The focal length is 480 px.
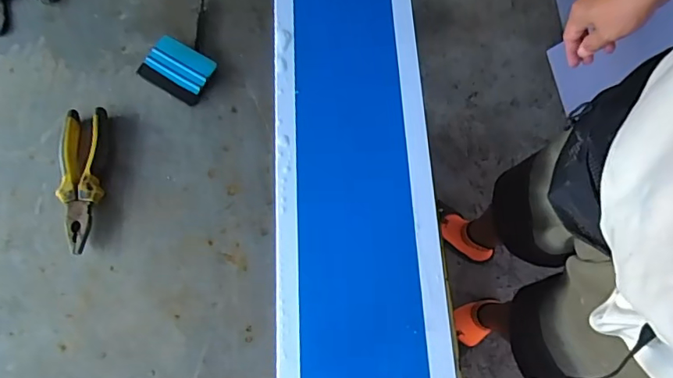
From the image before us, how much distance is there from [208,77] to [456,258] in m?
0.93

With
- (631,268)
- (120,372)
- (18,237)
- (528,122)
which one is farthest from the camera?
(528,122)

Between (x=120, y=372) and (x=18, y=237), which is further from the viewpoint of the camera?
(x=18, y=237)

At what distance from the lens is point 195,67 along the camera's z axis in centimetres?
66.4

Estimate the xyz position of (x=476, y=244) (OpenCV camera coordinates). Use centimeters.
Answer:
(36.1, 14.2, 124.8)

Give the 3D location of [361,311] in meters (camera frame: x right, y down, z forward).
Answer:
(0.029, 0.145, 0.576)

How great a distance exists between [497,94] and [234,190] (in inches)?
44.75

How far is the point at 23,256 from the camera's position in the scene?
59.5 centimetres

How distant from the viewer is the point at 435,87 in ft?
5.04

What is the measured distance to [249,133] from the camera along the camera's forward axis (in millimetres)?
648

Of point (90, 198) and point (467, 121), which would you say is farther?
point (467, 121)

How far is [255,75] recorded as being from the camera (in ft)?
2.23

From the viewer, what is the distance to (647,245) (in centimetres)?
36.4

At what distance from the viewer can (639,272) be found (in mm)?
372

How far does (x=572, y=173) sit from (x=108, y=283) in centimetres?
54.0

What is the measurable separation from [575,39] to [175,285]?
58.6 centimetres

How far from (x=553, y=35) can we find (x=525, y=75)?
0.647 ft

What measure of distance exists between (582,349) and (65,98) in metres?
0.73

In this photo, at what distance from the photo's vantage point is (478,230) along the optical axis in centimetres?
123.0

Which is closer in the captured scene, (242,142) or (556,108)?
(242,142)

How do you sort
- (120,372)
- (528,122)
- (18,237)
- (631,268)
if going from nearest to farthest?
(631,268), (120,372), (18,237), (528,122)

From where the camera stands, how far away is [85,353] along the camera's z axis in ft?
1.82

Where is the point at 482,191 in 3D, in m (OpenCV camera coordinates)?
(0.421, 0.008, 1.401)
